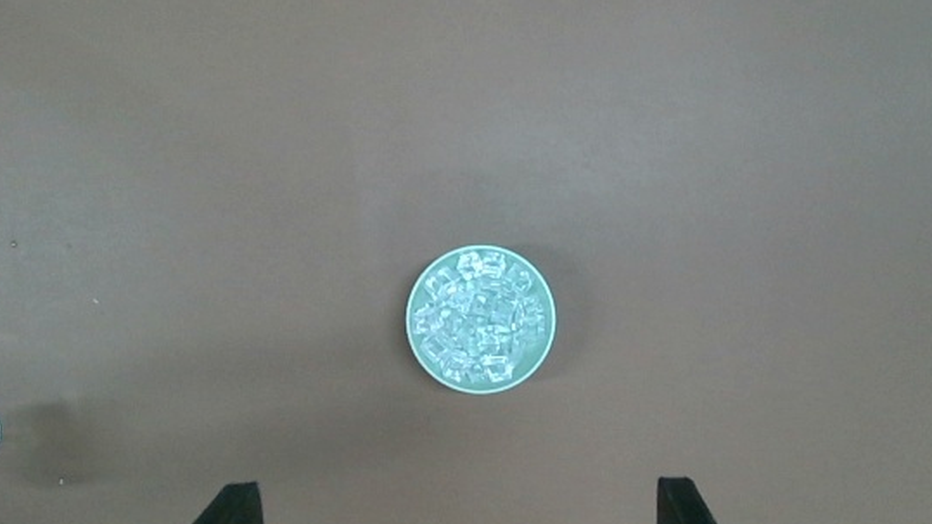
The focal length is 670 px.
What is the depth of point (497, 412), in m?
0.657
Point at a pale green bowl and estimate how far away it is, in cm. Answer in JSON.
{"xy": [419, 298], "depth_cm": 60.9}
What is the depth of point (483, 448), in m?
0.657
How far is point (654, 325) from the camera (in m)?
0.659
